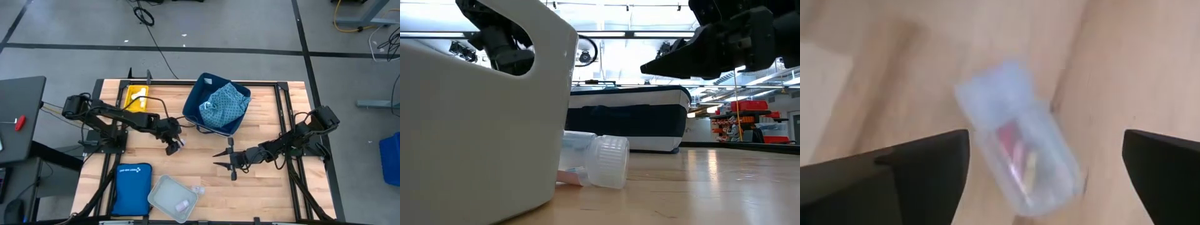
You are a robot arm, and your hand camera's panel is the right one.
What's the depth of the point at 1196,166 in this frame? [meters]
Estimated at 0.068 meters.
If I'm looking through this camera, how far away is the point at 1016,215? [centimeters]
15.4 centimeters.
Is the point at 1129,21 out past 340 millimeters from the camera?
no
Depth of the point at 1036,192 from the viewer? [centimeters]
15.6 centimeters or so.
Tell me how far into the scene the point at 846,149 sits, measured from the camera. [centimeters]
It's 13.9 centimeters away.
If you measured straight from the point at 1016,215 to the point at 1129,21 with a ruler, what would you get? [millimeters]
The distance is about 121 millimeters.
